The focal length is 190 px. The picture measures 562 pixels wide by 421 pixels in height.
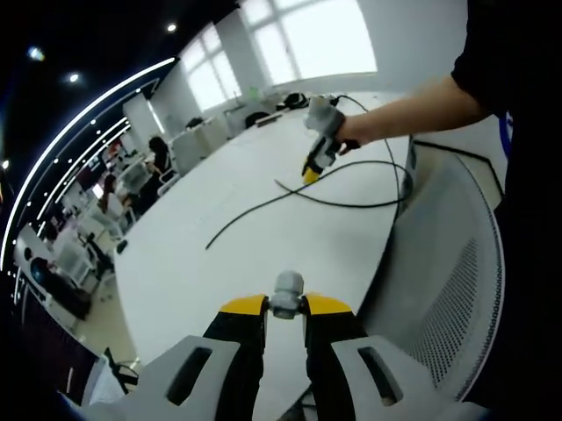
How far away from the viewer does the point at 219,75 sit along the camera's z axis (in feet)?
8.090

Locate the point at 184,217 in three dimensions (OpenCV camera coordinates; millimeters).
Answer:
(-416, 18, 702)

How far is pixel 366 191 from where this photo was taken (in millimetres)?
495

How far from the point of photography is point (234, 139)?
1.247 m

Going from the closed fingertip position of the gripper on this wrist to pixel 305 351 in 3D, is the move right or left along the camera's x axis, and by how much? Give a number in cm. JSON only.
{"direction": "right", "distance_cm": 3.5}

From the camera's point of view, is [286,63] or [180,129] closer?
[286,63]

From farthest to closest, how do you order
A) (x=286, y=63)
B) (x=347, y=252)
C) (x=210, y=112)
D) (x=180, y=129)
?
(x=180, y=129) > (x=210, y=112) > (x=286, y=63) > (x=347, y=252)

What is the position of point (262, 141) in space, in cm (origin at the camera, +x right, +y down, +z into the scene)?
(-12.8, -41.9, 103.4)

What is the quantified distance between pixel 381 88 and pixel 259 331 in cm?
228.8

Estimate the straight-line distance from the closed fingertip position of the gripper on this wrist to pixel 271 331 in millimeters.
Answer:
260

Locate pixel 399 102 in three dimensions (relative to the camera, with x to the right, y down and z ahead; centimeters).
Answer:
(21.4, -20.4, 24.7)

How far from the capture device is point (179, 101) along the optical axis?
10.940ft

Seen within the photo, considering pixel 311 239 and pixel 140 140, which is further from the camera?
pixel 140 140

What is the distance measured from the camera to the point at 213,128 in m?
2.882

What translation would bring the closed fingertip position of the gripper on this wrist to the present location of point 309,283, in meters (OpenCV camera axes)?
(0.049, 0.088, 0.247)

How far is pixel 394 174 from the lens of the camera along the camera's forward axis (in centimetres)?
51.0

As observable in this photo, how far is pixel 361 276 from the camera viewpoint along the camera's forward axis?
13.17 inches

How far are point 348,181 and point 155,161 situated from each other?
2.388 metres

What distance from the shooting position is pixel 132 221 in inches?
70.87

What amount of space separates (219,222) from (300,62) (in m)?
2.306

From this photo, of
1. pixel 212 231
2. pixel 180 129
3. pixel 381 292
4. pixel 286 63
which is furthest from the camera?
pixel 180 129

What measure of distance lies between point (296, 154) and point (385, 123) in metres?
0.522

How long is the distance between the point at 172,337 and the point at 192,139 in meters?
1.315

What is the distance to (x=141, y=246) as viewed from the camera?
26.28 inches

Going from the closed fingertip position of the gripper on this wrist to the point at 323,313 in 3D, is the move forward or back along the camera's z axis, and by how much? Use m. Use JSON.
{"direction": "back", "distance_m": 0.036}

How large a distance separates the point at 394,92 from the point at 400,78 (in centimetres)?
29.4

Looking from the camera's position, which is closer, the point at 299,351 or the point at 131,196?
the point at 299,351
